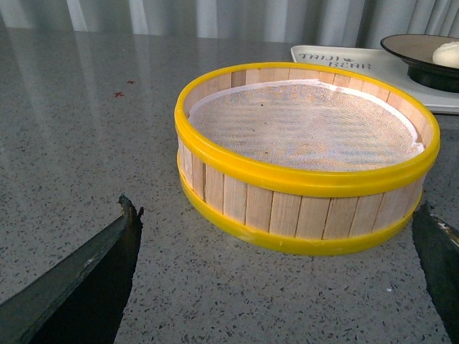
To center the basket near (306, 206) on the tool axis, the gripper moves 3.0 centimetres right and 6.0 centimetres down.
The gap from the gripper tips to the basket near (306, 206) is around 10.4 centimetres.
